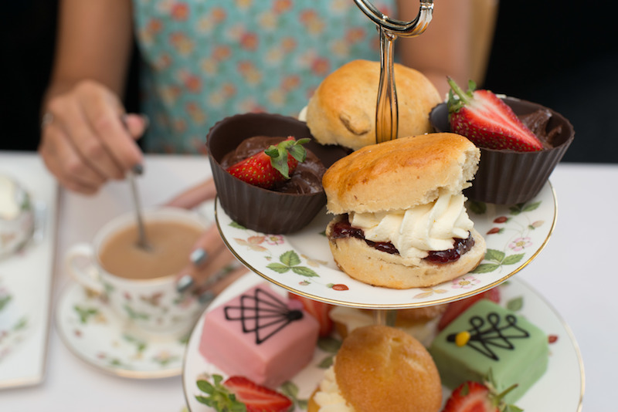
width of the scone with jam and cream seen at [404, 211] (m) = 0.07
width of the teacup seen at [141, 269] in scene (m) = 0.09
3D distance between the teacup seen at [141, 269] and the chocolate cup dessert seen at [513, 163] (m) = 0.30
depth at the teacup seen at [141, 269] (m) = 0.59
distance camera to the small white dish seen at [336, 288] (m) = 0.37
